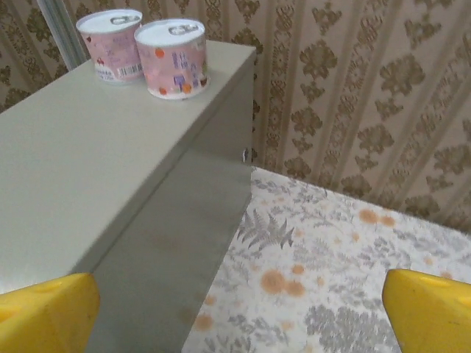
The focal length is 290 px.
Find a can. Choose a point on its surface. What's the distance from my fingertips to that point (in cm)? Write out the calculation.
Where the fingertips would meet: pixel (241, 285), depth ≈ 9.3 cm
Can: pixel (172, 43), depth ≈ 28.3 cm
Forward = object depth − fingertip depth = 28.3 − 9.3 = 19.0 cm
Right of the fingertips ≈ -6.6 cm
Down from the fingertips ≈ -16.7 cm
Distance = √(forward² + right² + down²) = √(19.0² + (-6.6)² + (-16.7)²) = 26.1 cm
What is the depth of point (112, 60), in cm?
33.0
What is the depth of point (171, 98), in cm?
32.2
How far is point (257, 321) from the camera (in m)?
0.488
